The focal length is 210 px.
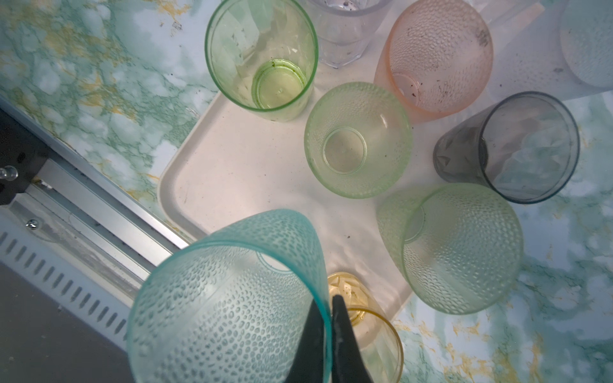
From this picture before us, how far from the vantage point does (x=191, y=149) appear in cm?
21.4

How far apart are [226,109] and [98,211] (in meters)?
0.165

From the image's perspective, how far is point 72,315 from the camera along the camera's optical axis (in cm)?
22.3

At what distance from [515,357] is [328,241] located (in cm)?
25.0

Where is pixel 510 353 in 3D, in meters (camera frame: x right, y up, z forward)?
(0.212, -0.181, 0.245)

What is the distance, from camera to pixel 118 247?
0.222m

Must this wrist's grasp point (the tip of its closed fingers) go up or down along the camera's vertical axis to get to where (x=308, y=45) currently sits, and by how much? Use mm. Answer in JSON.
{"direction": "up", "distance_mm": 141}

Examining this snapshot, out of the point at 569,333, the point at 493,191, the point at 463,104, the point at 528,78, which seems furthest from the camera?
the point at 569,333

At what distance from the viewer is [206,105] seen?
21.9 cm

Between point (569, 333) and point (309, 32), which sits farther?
point (569, 333)

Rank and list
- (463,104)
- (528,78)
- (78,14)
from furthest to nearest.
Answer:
(78,14), (528,78), (463,104)

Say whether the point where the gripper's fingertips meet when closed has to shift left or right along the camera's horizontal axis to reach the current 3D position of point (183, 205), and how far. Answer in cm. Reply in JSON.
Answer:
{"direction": "left", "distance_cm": 14.3}

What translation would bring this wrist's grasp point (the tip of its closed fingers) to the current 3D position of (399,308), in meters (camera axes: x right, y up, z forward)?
(0.080, -0.070, 0.131)

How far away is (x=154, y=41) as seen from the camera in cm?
21.4

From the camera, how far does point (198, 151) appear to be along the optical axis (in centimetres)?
21.8

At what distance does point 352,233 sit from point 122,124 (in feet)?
0.843

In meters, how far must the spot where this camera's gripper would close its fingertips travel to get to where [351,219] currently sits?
0.138

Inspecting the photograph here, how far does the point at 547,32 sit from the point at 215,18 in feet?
0.748

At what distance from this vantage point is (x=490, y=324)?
0.796ft

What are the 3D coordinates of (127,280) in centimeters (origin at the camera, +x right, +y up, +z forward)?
(-20.5, -9.3, 22.3)

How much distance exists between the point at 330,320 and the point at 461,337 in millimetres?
250

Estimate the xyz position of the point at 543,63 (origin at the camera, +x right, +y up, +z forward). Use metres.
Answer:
(0.161, 0.084, 0.157)

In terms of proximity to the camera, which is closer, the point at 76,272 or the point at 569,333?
the point at 76,272

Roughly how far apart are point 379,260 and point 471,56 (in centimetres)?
18.6

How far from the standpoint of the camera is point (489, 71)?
0.144 meters

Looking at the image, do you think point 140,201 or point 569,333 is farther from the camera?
point 569,333

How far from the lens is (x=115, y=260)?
22.3 centimetres
